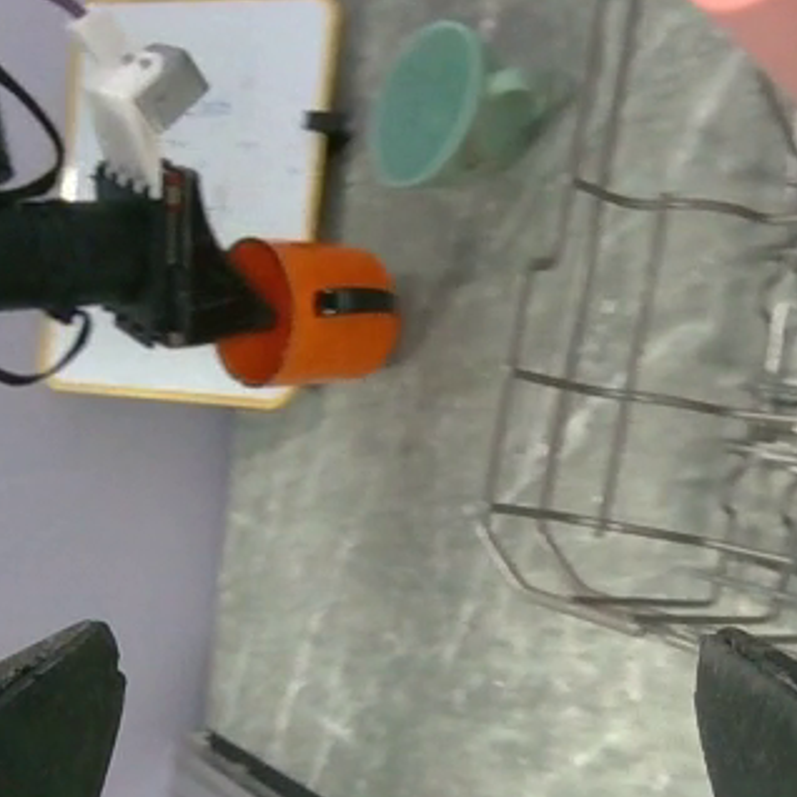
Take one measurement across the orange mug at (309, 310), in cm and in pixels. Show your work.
Actual span ~ 8.0 cm
Opposite edges: (305, 381), (314, 243)
Span in pixels = sqrt((314 - 305)**2 + (381 - 243)**2) = 138 px
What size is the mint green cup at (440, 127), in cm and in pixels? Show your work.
Actual span ~ 8.6 cm
Opposite edges: (393, 187), (493, 62)
Span in pixels = sqrt((493 - 393)**2 + (187 - 62)**2) = 160 px
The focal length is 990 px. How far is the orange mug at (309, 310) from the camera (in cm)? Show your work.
Depth = focal length * actual span / span in pixels = 990 * 8.0 / 138 = 57.4 cm
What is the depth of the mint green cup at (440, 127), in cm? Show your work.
Depth = focal length * actual span / span in pixels = 990 * 8.6 / 160 = 53.2 cm
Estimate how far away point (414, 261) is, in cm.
63.5
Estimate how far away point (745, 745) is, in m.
0.129
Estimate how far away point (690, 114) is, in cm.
46.7
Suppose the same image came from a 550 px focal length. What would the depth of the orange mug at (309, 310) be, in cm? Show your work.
Depth = focal length * actual span / span in pixels = 550 * 8.0 / 138 = 31.9 cm
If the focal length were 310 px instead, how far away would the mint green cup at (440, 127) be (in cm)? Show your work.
Depth = focal length * actual span / span in pixels = 310 * 8.6 / 160 = 16.7 cm
